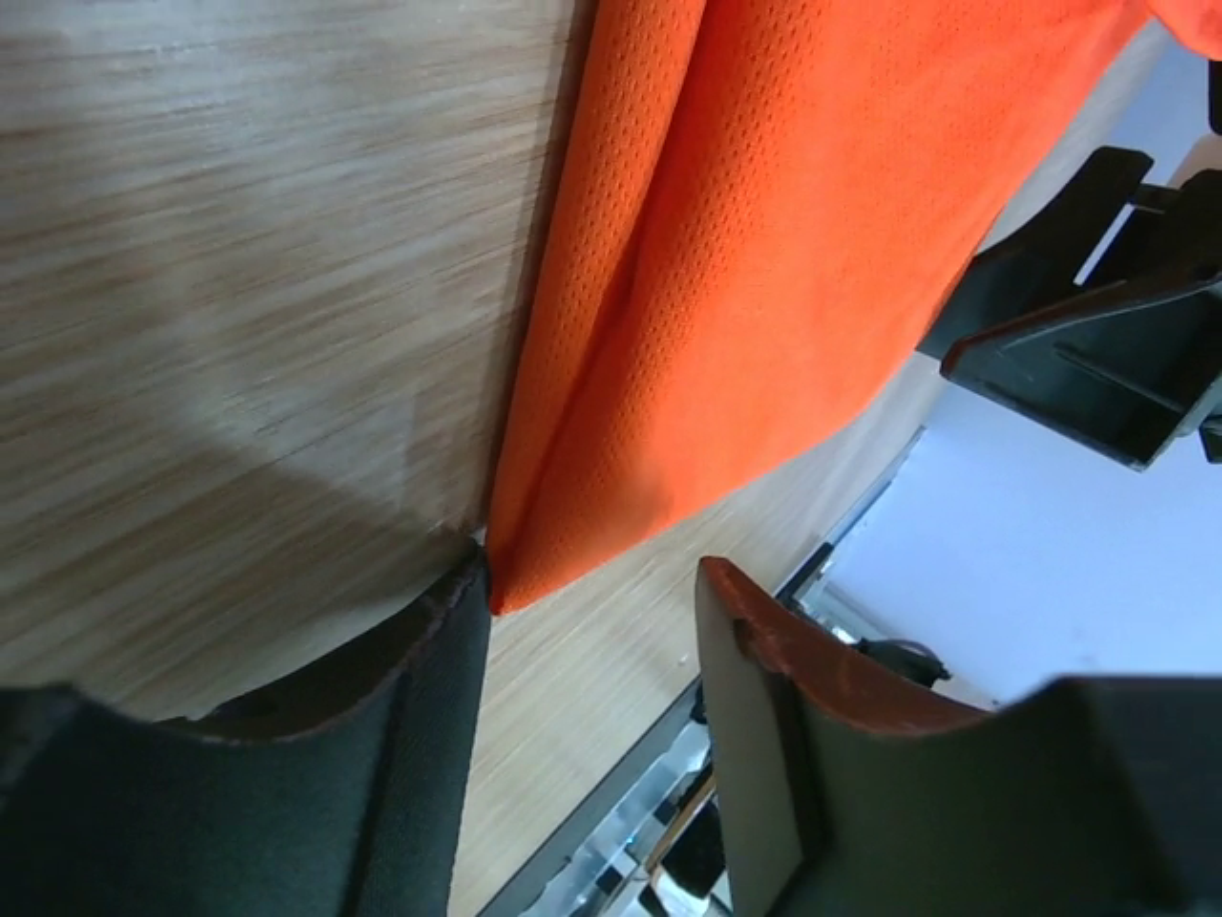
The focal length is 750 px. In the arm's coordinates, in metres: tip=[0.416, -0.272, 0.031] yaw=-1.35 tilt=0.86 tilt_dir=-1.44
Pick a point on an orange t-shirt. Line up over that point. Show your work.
Orange t-shirt: pixel (791, 170)
Where the gripper would land: (596, 554)
Gap right in the picture ≈ 0.042 m
Gap up in the picture ≈ 0.065 m
Picture right, in the arm's axes = (cos(yaw), sin(yaw)) = (cos(-1.35), sin(-1.35)) = (0.219, -0.976)
Picture up, in the arm's axes = (-sin(yaw), cos(yaw)) = (0.976, 0.219)
Move = gap right × picture right + gap up × picture up = 0.042 × (0.219, -0.976) + 0.065 × (0.976, 0.219) = (0.073, -0.027) m
Target = tip + move = (0.416, -0.272) + (0.073, -0.027) = (0.489, -0.299) m
Length of the move = √(0.073² + (-0.027)²) = 0.078 m
Already lined up (within 0.02 m)? 0.078 ≥ 0.02, so no
